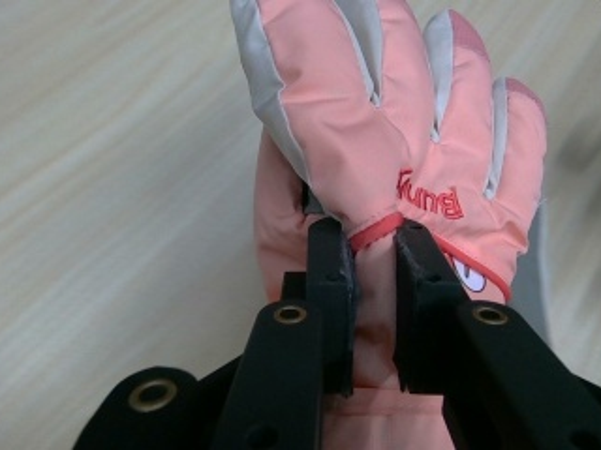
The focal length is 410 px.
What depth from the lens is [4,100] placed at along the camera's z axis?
236 millimetres

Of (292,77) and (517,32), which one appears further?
(517,32)

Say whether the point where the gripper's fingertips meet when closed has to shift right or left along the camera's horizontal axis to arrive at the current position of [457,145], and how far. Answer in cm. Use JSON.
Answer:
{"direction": "right", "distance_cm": 2.1}

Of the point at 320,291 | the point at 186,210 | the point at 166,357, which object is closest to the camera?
the point at 320,291

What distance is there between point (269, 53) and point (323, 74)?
0.043ft

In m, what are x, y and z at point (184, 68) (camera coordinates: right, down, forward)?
(-0.071, -0.097, 0.256)

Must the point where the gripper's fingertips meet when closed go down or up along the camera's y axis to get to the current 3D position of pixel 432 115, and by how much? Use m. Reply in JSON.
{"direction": "up", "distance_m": 0.035}

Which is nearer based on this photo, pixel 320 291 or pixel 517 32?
pixel 320 291

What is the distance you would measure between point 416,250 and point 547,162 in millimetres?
236

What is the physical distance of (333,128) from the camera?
0.284 feet

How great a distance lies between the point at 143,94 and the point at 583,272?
287 millimetres

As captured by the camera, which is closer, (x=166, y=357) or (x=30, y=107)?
(x=166, y=357)

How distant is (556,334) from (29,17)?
1.193ft

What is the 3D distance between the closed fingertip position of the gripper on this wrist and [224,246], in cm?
12.2

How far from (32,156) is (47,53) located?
0.224 feet

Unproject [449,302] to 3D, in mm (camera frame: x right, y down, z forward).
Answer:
(27, 14, 72)

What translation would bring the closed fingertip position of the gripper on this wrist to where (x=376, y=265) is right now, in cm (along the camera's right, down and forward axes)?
(-0.1, 0.1, -2.5)

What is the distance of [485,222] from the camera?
0.099 m

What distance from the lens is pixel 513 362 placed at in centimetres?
5.5

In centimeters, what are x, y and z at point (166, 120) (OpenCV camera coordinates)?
(-7.7, -6.1, 24.2)

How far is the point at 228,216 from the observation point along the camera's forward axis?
8.92 inches

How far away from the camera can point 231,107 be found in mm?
250

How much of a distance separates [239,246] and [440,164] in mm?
144

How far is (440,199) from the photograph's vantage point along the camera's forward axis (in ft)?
0.311

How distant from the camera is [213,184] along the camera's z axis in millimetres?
232

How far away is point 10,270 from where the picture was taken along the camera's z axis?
0.206 m

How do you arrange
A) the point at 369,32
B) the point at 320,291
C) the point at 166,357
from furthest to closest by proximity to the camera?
1. the point at 166,357
2. the point at 369,32
3. the point at 320,291
